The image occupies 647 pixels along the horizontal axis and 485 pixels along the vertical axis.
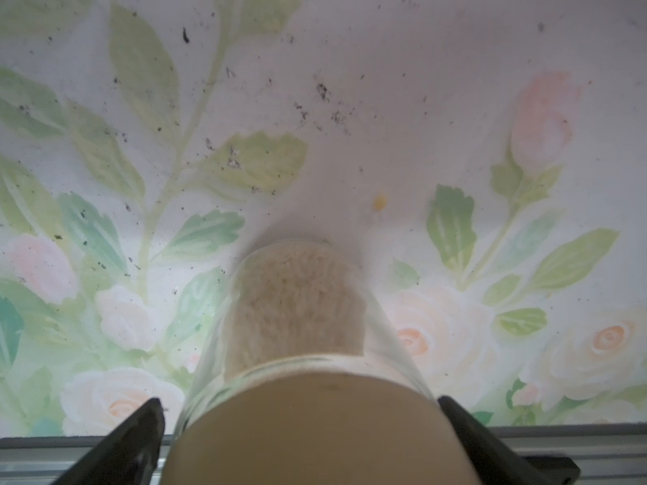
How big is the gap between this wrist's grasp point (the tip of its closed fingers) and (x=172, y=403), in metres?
0.152

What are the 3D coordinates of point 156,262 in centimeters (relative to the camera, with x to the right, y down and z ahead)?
(-9.8, 1.1, 15.0)

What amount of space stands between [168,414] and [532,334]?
10.92 inches

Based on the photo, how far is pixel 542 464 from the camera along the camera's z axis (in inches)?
10.32

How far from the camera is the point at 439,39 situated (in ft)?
0.448

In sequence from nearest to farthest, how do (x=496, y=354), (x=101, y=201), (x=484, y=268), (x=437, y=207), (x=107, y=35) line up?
(x=107, y=35) < (x=101, y=201) < (x=437, y=207) < (x=484, y=268) < (x=496, y=354)

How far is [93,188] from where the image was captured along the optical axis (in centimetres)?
13.1

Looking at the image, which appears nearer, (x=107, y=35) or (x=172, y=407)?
(x=107, y=35)

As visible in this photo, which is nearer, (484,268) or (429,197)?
(429,197)

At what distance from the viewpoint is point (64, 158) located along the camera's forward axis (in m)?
0.124

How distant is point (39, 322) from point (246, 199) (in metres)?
0.149

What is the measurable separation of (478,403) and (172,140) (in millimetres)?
287

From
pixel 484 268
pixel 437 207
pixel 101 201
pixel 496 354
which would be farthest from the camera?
pixel 496 354

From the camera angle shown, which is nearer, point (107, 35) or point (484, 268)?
point (107, 35)

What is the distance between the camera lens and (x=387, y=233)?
0.547 feet

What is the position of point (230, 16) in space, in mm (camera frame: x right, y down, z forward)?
(-41, -92, 119)

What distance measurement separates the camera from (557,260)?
0.634ft

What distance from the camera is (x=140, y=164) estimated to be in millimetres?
131

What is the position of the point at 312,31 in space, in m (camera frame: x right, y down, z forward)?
(-0.006, -0.089, 0.126)

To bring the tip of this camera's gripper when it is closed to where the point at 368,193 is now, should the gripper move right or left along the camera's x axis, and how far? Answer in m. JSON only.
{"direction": "right", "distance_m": 0.033}

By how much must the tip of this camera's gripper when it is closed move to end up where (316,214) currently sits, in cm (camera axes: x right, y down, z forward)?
(0.3, -6.9, 6.3)

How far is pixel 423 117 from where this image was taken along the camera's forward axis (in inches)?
5.80

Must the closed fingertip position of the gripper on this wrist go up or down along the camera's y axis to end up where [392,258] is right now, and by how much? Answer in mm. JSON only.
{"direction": "up", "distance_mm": 45}

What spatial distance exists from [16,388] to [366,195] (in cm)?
26.1

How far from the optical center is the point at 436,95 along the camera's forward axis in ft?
0.475

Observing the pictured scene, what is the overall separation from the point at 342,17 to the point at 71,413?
0.947 ft
